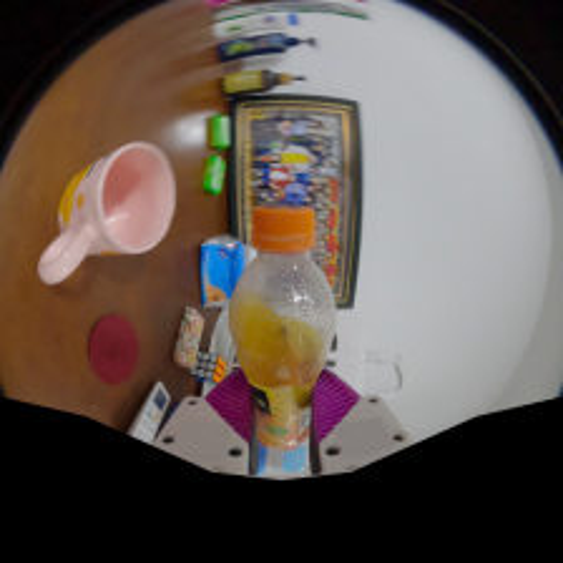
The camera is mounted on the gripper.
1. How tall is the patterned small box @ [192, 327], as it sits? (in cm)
I'd say 2.5 centimetres.
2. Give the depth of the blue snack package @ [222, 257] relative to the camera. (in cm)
The camera is 53.6 centimetres from the blue snack package @ [222, 257].
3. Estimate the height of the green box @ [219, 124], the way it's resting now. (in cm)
I'd say 3.1 centimetres.
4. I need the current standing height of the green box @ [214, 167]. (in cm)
It's 2.8 centimetres tall.
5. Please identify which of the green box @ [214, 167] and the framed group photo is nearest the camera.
The closer one is the green box.
